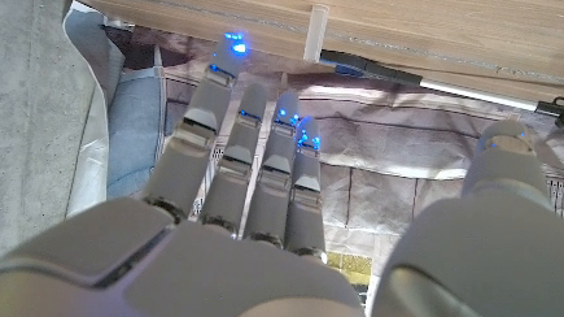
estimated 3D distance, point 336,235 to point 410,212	209 millimeters
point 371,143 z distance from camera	765 millimeters
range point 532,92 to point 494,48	230 millimeters
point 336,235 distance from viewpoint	740 millimeters
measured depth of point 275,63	741 millimeters
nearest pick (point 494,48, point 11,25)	point 494,48
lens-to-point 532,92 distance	515 millimeters
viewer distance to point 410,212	757 millimeters
